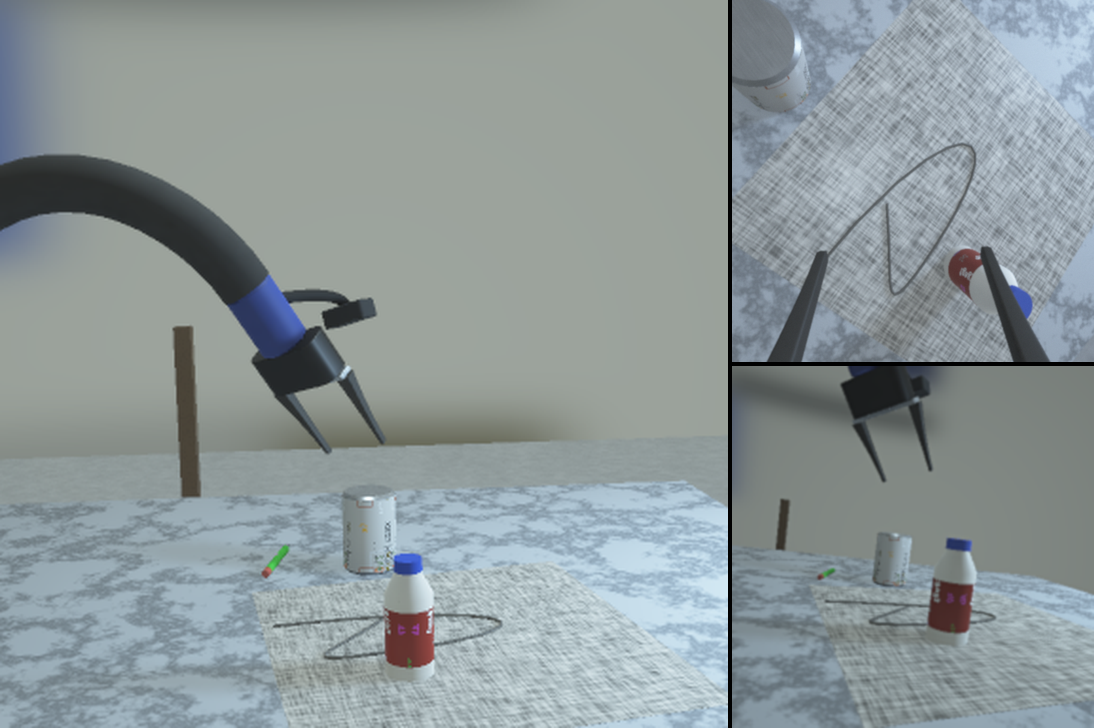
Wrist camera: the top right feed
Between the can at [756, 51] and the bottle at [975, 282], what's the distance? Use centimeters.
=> The bottle at [975, 282] lies at a distance from the can at [756, 51] of about 29.5 centimeters.
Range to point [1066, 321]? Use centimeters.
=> Seen from the camera, point [1066, 321] lies at a depth of 43.9 centimeters.
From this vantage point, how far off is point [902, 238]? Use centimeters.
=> From where the picture was taken, point [902, 238] is about 36.2 centimeters away.
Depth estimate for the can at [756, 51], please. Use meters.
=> Along the camera's viewing axis, the can at [756, 51] is 0.208 meters out.
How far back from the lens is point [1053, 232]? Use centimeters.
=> The camera is separated from point [1053, 232] by 42.8 centimeters.
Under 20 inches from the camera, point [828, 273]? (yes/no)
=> yes
